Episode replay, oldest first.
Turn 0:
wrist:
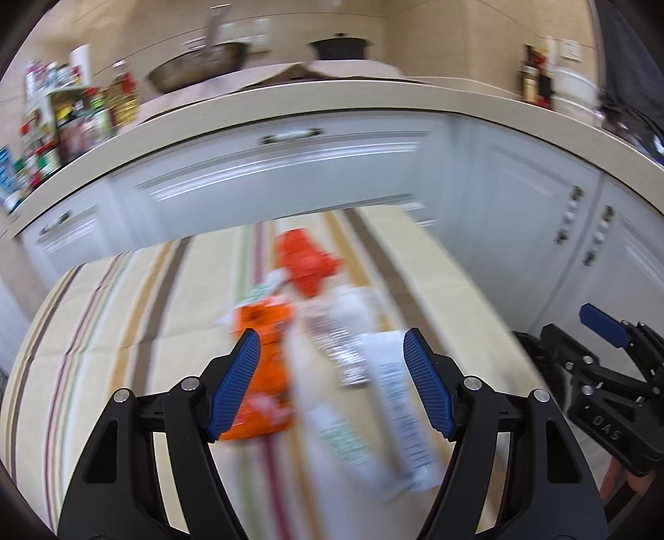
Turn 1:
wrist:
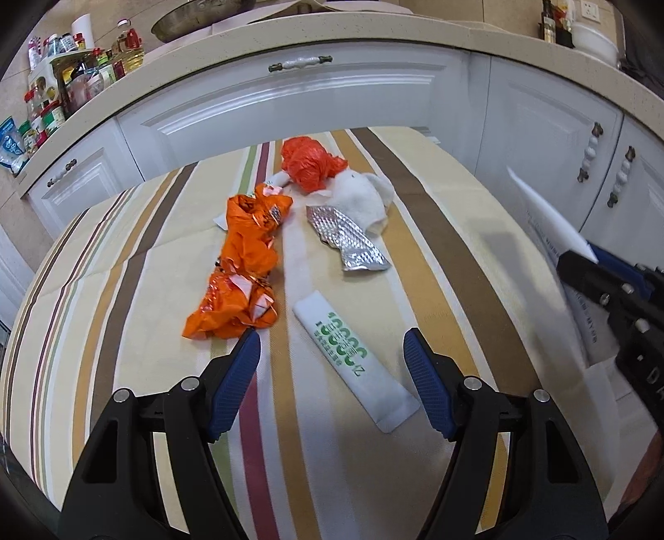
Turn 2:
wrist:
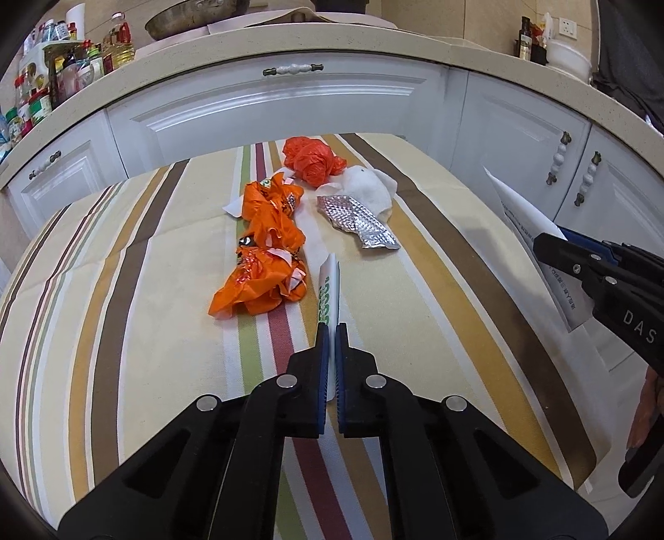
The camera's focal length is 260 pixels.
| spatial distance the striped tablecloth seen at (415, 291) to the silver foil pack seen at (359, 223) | 0.068 metres |
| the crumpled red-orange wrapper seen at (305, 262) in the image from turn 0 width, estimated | 0.048 metres |
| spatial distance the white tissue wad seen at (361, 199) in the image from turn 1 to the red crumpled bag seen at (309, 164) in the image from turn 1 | 0.067 metres |
